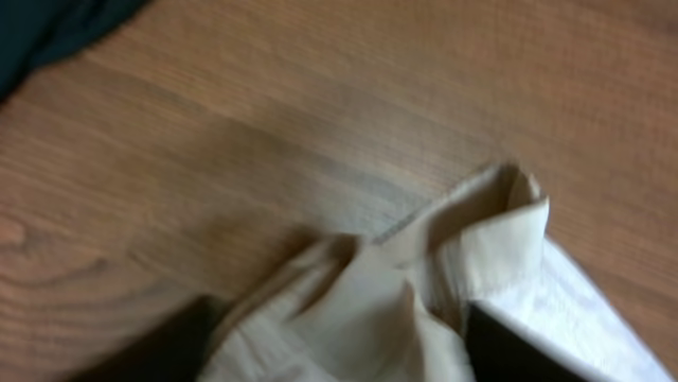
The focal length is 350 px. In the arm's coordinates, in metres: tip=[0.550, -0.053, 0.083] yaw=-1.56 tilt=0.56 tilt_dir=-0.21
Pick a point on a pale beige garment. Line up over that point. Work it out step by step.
Pale beige garment: pixel (354, 317)
Going straight down, the gripper lands at: (316, 269)
Gap right in the picture ≈ 0.021 m
Gap up in the picture ≈ -0.025 m
Picture right, in the arm's axes = (cos(yaw), sin(yaw)) = (cos(-1.56), sin(-1.56)) = (0.011, -1.000)
Picture up, in the arm's axes = (-sin(yaw), cos(yaw)) = (1.000, 0.011)
Move = gap right × picture right + gap up × picture up = 0.021 × (0.011, -1.000) + (-0.025) × (1.000, 0.011) = (-0.025, -0.021) m
Goal = tip + move = (0.550, -0.053) + (-0.025, -0.021) = (0.525, -0.074) m
Distance to move = √((-0.025)² + (-0.021)²) = 0.033 m
Lined up to begin with (within 0.02 m)? 0.033 ≥ 0.02, so no
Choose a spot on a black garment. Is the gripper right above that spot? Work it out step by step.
Black garment: pixel (48, 27)
Going straight down, the gripper lands at: (316, 269)
Gap right in the picture ≈ -0.134 m
Gap up in the picture ≈ 0.118 m
Picture right, in the arm's axes = (cos(yaw), sin(yaw)) = (cos(-1.56), sin(-1.56)) = (0.011, -1.000)
Picture up, in the arm's axes = (-sin(yaw), cos(yaw)) = (1.000, 0.011)
Move = gap right × picture right + gap up × picture up = -0.134 × (0.011, -1.000) + 0.118 × (1.000, 0.011) = (0.117, 0.135) m
Goal = tip + move = (0.550, -0.053) + (0.117, 0.135) = (0.667, 0.082) m
Distance to move = √(0.117² + 0.135²) = 0.179 m
Lined up (within 0.02 m)? 0.179 ≥ 0.02, so no
